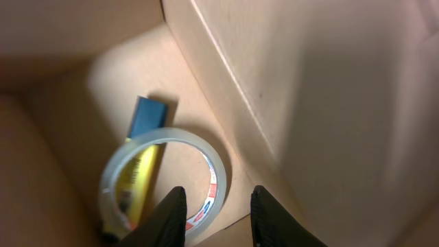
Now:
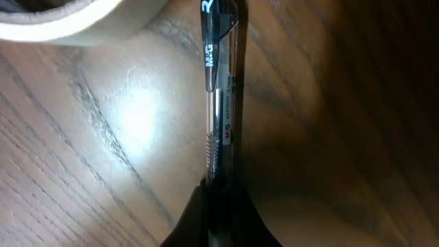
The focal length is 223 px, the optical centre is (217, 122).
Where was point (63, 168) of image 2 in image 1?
out of view
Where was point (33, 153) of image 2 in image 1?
out of view
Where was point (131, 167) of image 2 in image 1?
out of view
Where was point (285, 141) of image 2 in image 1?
out of view
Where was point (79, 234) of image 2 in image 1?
out of view
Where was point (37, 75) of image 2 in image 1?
out of view
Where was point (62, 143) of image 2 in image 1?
out of view
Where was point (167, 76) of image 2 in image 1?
out of view
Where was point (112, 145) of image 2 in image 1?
out of view
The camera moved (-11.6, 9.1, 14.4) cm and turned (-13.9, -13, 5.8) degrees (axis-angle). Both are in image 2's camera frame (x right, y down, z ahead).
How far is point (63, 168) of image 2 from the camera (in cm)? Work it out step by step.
In image 1: out of view, so can't triangulate
Estimated depth ≈ 10.1 cm
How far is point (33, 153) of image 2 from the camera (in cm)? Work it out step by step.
In image 1: out of view, so can't triangulate
Estimated depth ≈ 10.0 cm
